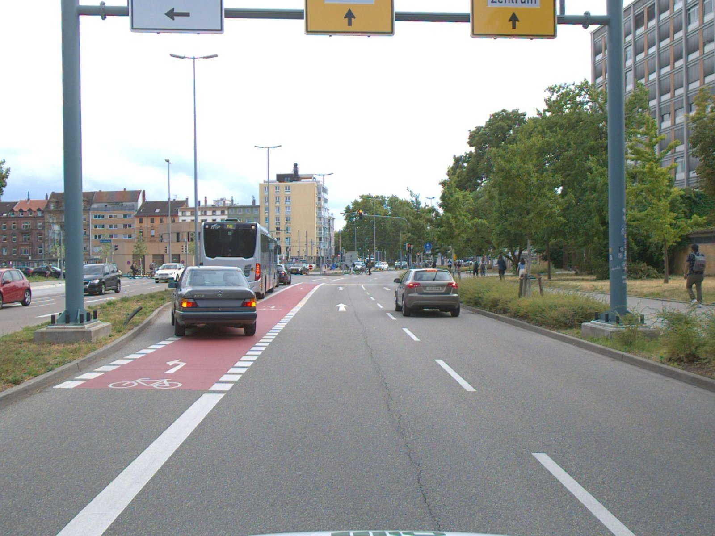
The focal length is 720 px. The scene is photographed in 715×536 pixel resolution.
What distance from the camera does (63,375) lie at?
932cm

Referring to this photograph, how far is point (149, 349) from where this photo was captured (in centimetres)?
1286

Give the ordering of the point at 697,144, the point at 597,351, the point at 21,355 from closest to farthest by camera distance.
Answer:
the point at 21,355
the point at 597,351
the point at 697,144

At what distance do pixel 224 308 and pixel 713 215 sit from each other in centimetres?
2389

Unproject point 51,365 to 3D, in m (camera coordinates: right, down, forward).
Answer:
(-4.22, 1.28, 9.89)

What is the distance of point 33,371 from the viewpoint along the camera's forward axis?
917cm

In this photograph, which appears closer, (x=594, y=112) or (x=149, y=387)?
(x=149, y=387)

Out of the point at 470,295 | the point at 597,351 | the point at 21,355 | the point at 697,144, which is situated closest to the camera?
the point at 21,355

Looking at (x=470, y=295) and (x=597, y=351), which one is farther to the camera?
(x=470, y=295)

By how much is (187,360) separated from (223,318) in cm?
290

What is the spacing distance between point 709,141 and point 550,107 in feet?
50.8

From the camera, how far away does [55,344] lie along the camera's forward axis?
41.8ft

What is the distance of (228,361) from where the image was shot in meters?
11.4

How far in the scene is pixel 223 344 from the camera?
545 inches

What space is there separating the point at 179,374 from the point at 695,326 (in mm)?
7595

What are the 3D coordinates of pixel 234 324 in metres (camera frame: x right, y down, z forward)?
(-2.47, 1.07, 14.46)

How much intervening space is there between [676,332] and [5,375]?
9.59m

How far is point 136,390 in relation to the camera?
339 inches

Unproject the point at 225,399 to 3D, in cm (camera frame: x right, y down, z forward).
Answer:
(-151, 143, 820)

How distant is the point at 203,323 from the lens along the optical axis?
554 inches

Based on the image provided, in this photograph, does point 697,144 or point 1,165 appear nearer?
point 697,144

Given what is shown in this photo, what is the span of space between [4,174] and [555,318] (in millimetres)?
48045

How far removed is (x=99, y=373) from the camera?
9977mm
